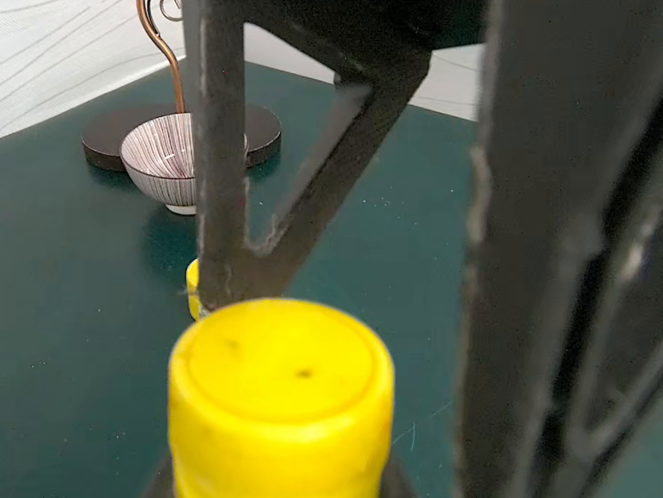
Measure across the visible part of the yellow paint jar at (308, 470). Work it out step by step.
True size ≈ 2.9 cm
Endpoints: (174, 470), (382, 470)
Size in the image = 382 - 174 = 208 px
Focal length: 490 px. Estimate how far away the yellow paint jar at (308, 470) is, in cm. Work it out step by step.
Depth = focal length · true size / size in the image = 490 · 2.9 / 208 = 6.8 cm
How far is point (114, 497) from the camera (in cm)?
25.1
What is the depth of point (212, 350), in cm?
7.2
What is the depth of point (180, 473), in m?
0.07
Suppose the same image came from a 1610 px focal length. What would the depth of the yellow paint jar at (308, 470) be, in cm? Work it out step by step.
Depth = focal length · true size / size in the image = 1610 · 2.9 / 208 = 22.4 cm
